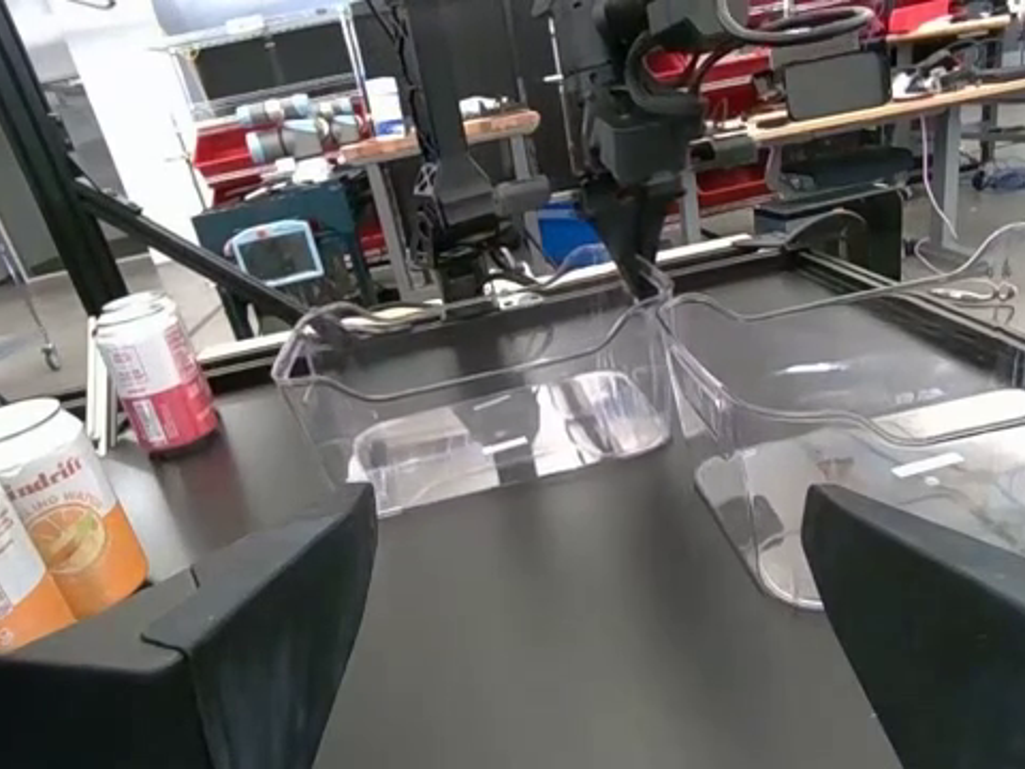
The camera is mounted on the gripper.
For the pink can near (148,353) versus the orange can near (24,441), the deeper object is the pink can.
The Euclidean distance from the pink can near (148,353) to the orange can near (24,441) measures 235 millimetres.
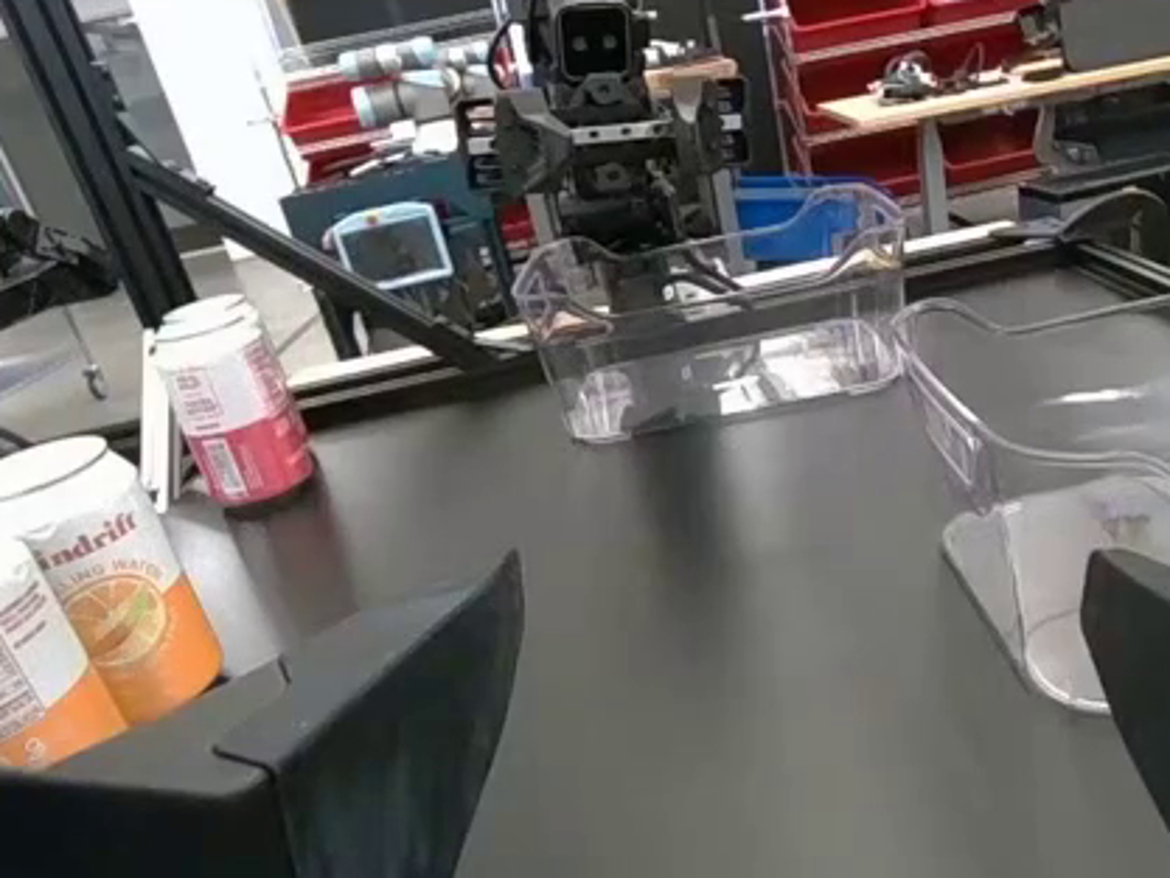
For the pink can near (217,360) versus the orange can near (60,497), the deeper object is the pink can.
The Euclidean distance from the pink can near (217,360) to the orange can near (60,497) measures 239 millimetres.
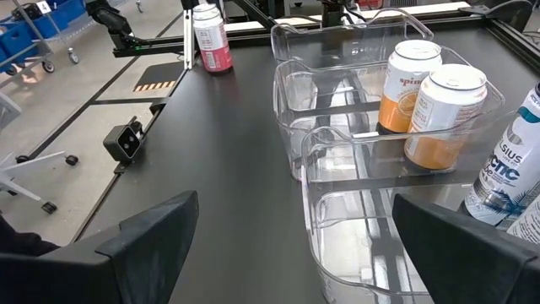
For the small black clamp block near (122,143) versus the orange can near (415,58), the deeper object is the small black clamp block.
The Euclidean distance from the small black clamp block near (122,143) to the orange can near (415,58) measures 446 millimetres.
